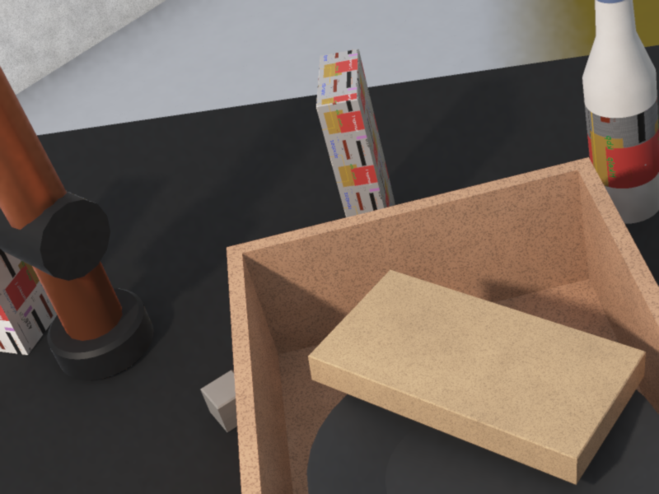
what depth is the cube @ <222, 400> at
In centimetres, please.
Relative to the camera, the cube @ <222, 400> sits at a depth of 89.8 centimetres.
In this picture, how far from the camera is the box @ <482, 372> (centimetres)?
From the viewpoint of this photo, the box @ <482, 372> is 73.9 centimetres away.
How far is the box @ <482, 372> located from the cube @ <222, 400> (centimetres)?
The vector from the box @ <482, 372> to the cube @ <222, 400> has a length of 24.9 centimetres.
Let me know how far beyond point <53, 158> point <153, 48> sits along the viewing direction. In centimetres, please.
Seen from the camera, point <153, 48> lies further off than point <53, 158> by about 201.5 centimetres.
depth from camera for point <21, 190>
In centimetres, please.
Along the camera's viewing axis, point <21, 190> is 88.3 centimetres out.
